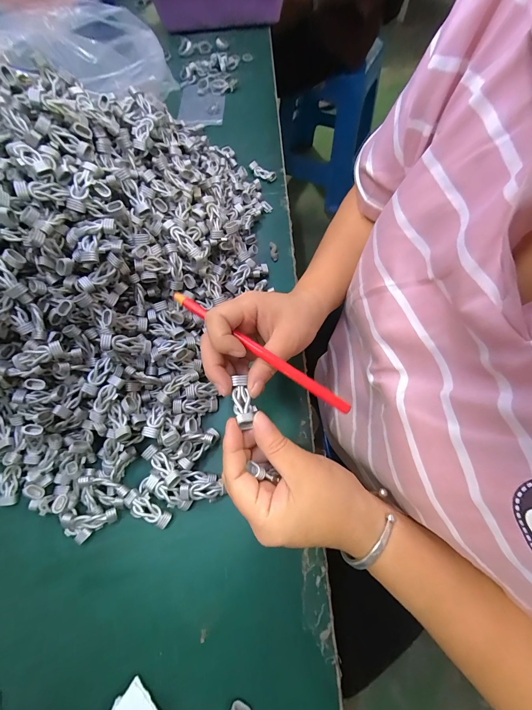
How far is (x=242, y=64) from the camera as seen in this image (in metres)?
0.543

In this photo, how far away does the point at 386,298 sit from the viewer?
224 mm

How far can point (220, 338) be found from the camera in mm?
221

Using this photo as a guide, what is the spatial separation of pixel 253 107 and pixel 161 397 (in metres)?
0.519

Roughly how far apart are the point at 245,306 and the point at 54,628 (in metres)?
0.314

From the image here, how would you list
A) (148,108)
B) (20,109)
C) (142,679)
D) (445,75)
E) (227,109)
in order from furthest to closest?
(227,109), (148,108), (20,109), (142,679), (445,75)

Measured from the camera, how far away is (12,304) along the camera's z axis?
0.267m

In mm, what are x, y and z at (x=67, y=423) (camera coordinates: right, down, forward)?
(-195, 67, 290)

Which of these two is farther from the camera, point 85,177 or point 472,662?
point 85,177

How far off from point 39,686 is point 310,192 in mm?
1498

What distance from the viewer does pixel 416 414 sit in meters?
0.192

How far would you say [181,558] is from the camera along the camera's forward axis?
268mm

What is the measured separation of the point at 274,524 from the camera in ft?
0.613

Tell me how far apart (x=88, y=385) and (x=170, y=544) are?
0.165 m

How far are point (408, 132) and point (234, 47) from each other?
0.569m

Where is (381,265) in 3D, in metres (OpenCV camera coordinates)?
(0.087, -0.068, 0.223)

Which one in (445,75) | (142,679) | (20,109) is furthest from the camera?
(20,109)

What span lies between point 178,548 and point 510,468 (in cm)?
26.7

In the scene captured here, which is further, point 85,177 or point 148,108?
point 148,108

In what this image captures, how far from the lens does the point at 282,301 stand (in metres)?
0.257

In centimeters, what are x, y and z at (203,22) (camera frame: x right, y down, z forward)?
(-12.0, -63.6, 56.5)

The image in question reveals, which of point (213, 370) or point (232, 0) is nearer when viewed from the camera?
point (213, 370)

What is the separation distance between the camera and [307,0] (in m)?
0.682
